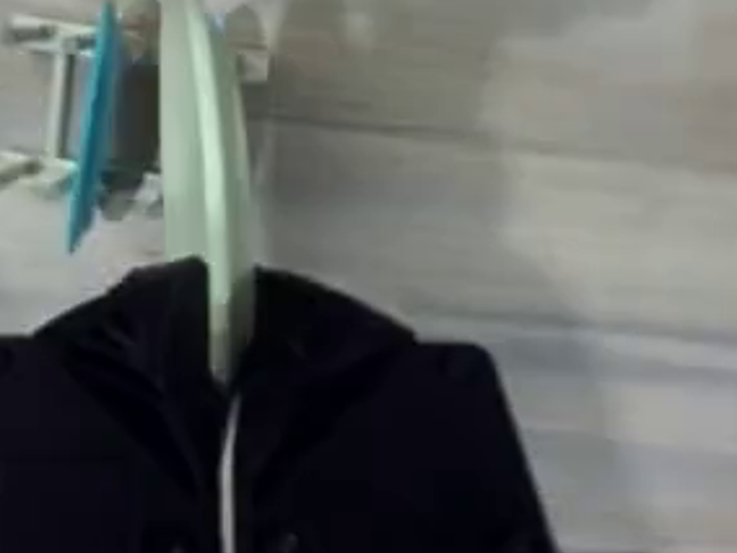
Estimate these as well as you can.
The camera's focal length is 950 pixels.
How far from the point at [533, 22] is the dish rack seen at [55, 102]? 0.238 m
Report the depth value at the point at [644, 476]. 0.538 m
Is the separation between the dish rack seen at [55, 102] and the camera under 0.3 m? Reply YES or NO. NO
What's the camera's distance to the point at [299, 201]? 0.485 m
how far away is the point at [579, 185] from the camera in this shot 0.496 m
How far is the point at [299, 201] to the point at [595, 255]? 0.152 m
